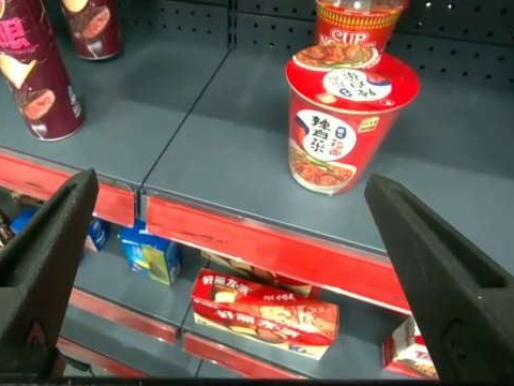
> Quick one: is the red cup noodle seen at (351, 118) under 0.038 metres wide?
no
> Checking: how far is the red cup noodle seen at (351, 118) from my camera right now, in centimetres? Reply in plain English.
The red cup noodle seen at (351, 118) has a depth from the camera of 25.7 centimetres.
